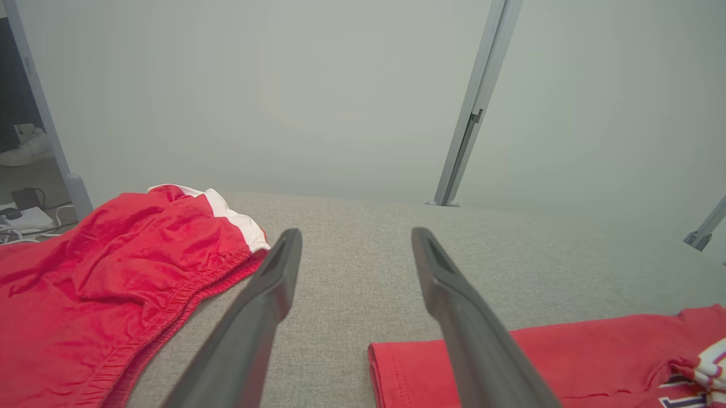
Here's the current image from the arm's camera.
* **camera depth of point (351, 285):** 10.8 in
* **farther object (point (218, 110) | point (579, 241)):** point (218, 110)
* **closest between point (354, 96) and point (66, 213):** point (354, 96)
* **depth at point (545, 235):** 16.8 in
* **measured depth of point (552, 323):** 10.4 in
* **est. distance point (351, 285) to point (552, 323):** 7.8 in
